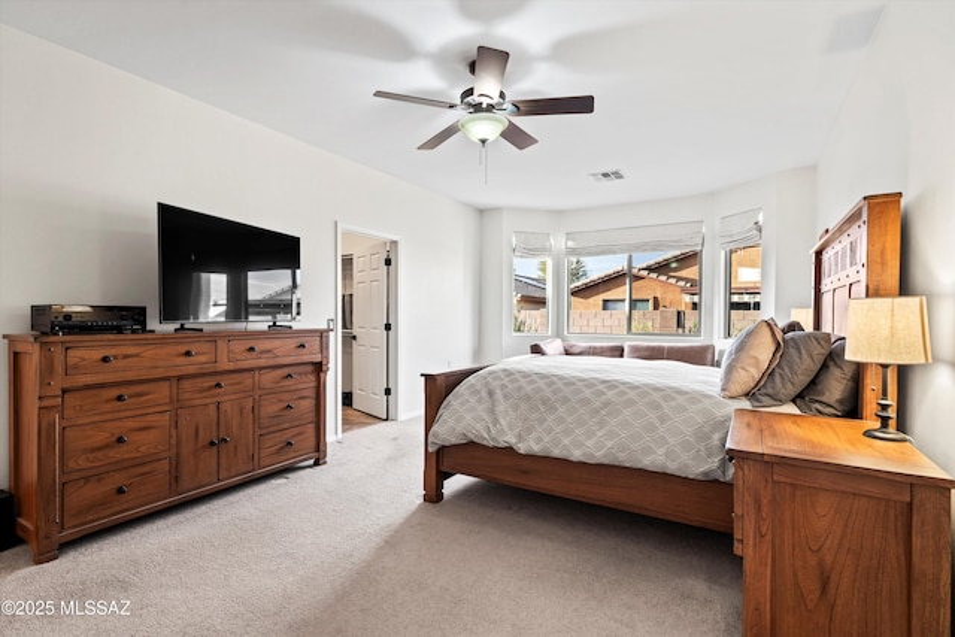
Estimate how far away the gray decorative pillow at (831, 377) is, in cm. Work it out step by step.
Edge pixels: (838, 338), (838, 417)
True size ≈ 36.2 cm
Size in pixels = 417 − 338 = 79 px
Focal length ≈ 470 px
Distance = focal length × true size / size in pixels = 470 × 36.2 / 79 = 215.4 cm
